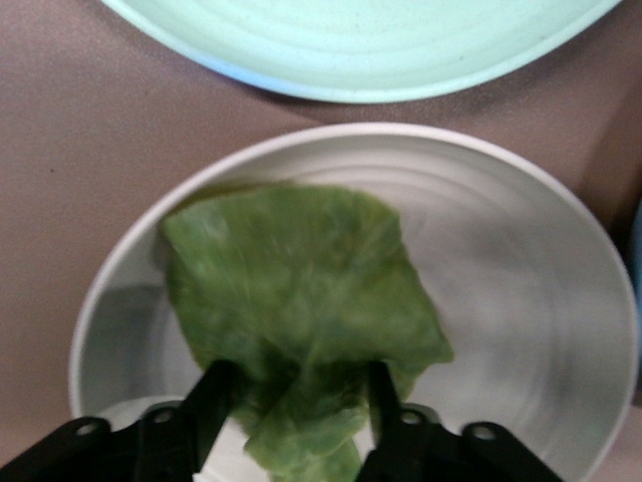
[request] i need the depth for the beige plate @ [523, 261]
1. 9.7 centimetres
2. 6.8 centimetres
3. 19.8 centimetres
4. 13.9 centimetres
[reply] 4.
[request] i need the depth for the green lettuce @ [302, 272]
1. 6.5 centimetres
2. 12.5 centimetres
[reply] 2.
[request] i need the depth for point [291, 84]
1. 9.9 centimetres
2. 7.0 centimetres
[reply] 1.
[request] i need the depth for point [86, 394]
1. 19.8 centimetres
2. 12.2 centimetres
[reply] 2.
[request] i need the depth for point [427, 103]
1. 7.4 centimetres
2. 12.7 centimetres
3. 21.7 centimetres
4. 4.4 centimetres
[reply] 2.
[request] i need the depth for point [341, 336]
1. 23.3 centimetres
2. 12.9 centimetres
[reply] 2.
